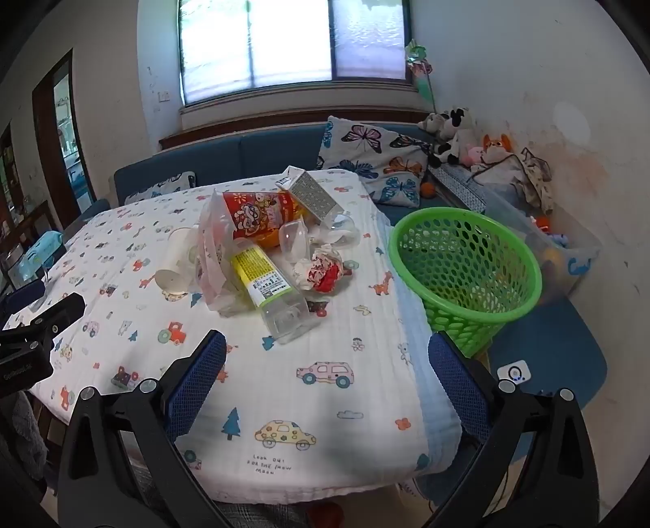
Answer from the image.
**Question:** dist pixel (329,462) to pixel (440,109)?
A: 1.87 meters
B: 0.40 meters
C: 0.87 meters
D: 0.19 meters
**Answer:** A

**Question:** How far is pixel (159,185) from where the picture was taken?
A: 0.58 meters
B: 2.77 meters
C: 1.27 meters
D: 6.07 meters
**Answer:** C

**Question:** What's nearer the camera in this picture, pixel (329,462) or pixel (440,109)?
A: pixel (329,462)
B: pixel (440,109)
**Answer:** A

**Question:** i need the depth for pixel (189,96)
A: 1.66 meters
B: 3.06 meters
**Answer:** A

**Question:** What's the camera depth reading for pixel (517,126)?
A: 1.54 meters
B: 0.76 meters
C: 0.37 meters
**Answer:** B

